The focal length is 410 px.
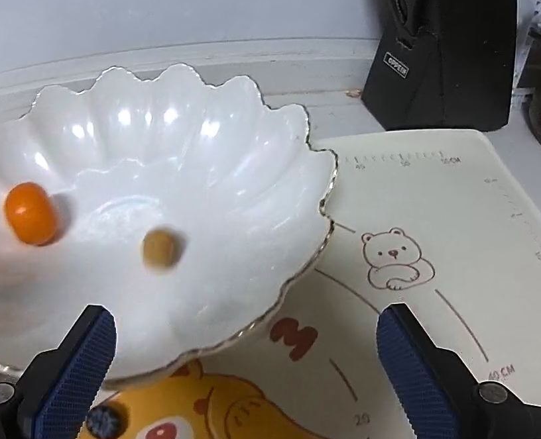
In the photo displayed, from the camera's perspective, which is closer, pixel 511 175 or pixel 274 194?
pixel 274 194

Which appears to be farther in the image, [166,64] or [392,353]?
[166,64]

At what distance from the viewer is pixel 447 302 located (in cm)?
27.2

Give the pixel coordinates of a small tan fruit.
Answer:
[162, 249]

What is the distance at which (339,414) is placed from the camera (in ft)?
0.70

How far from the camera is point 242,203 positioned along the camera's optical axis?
0.31 metres

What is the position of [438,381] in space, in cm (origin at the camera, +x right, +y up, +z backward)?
(3.7, -3.5, -7.9)

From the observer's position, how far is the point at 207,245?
0.941 ft

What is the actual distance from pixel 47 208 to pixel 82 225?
0.125 feet

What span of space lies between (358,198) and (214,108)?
5.63 inches

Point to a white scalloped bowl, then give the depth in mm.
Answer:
[240, 132], 325 mm

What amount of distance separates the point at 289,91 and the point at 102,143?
22.1cm

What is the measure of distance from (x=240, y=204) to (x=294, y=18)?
23.4 cm

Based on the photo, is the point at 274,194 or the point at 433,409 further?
the point at 274,194

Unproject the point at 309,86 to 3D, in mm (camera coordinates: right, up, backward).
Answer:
(47, 153, -453)

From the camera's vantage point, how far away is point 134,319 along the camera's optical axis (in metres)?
0.24

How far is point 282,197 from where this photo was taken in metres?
0.29

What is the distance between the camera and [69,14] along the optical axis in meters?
0.34

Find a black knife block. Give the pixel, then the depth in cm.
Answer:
(439,27), 31.5 cm

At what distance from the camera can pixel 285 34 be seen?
1.371 feet
